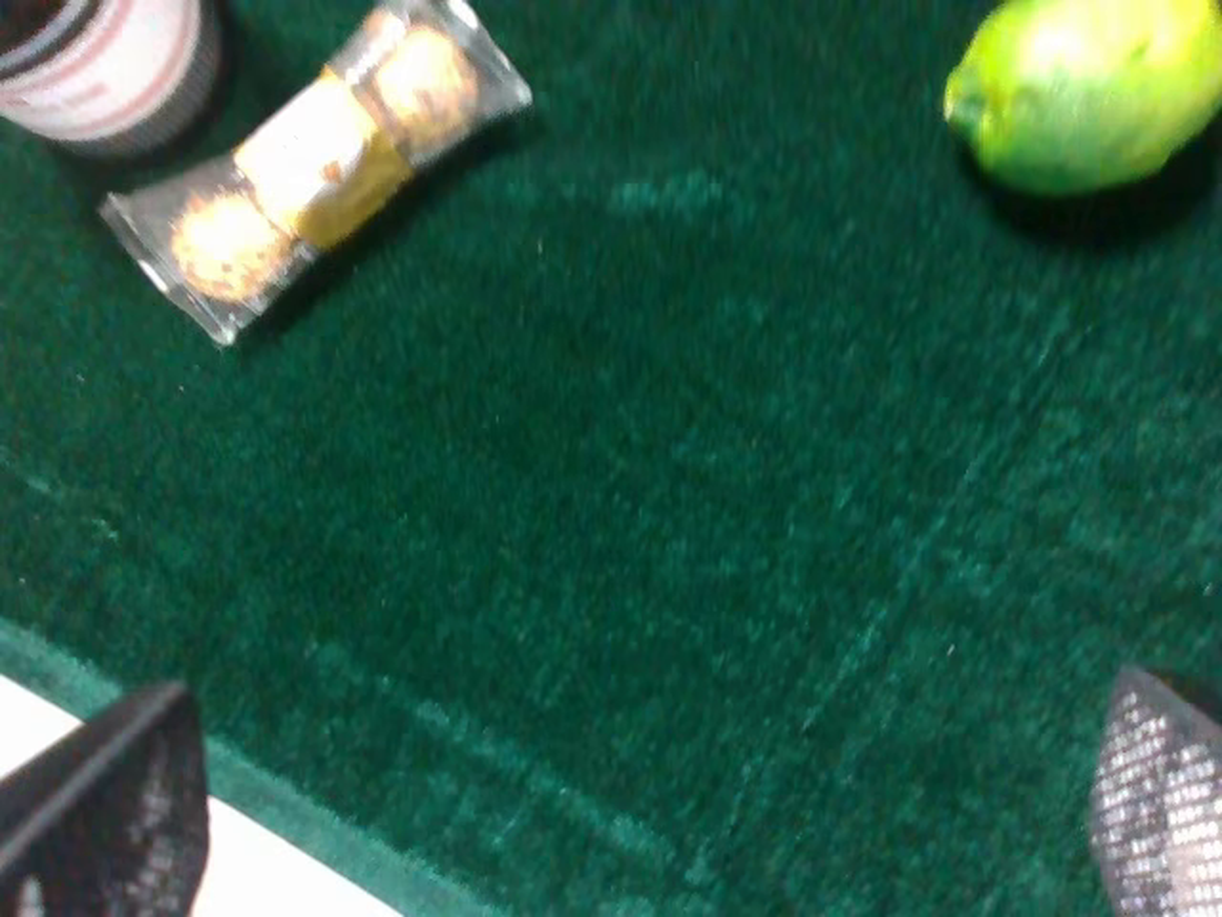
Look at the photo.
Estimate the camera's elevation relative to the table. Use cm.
Around 40.3 centimetres
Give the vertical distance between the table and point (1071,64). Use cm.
Around 5.5 centimetres
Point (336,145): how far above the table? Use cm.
Around 4.3 centimetres
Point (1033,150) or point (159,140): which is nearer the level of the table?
Point (159,140)
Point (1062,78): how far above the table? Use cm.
Around 5.4 centimetres
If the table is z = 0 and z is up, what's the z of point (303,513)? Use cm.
Around 0.0 centimetres
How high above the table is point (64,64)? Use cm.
Around 7.9 centimetres
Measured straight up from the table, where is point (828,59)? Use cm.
Around 0.0 centimetres
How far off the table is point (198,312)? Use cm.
Around 1.8 centimetres
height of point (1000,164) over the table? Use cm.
Around 3.0 centimetres
